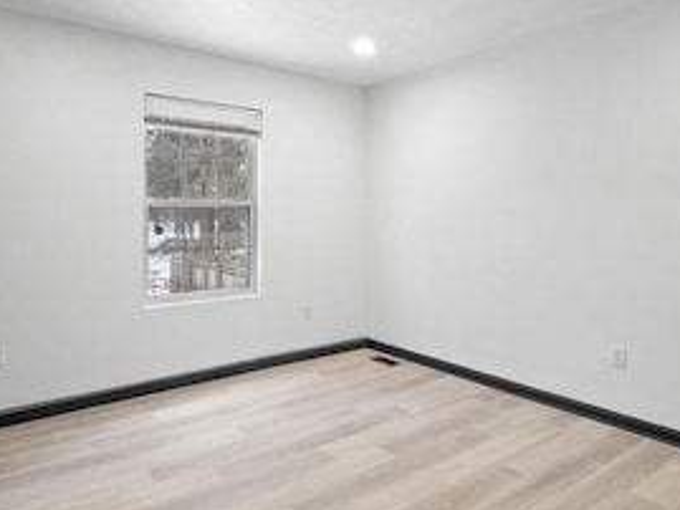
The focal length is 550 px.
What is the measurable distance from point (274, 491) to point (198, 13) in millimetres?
2698

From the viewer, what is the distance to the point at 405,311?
15.3ft

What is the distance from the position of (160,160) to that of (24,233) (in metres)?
0.96

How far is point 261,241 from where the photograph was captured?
455 cm

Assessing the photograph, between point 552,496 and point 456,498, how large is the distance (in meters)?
0.43

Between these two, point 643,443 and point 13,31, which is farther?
point 13,31

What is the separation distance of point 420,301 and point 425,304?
6cm

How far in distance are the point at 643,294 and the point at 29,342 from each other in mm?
3631

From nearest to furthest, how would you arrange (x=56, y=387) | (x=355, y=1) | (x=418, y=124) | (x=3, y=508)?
(x=3, y=508) → (x=355, y=1) → (x=56, y=387) → (x=418, y=124)

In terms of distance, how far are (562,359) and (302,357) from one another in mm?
2198

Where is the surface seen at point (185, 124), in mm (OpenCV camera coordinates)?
(-1021, -938, 4228)

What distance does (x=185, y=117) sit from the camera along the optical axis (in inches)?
165

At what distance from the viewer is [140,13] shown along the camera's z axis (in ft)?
11.6

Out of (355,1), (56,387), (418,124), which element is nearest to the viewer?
(355,1)

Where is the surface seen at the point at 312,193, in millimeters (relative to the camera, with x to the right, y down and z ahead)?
(-151, -527, 4786)

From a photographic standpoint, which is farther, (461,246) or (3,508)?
(461,246)

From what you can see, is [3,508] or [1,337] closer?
[3,508]

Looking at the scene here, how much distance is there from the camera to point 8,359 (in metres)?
3.63

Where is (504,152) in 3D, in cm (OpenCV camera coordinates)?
(120, -72, 373)

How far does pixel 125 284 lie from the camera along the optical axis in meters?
4.01

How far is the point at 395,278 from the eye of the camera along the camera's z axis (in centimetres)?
477

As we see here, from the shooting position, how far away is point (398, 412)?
3427 millimetres

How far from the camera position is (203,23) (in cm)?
364
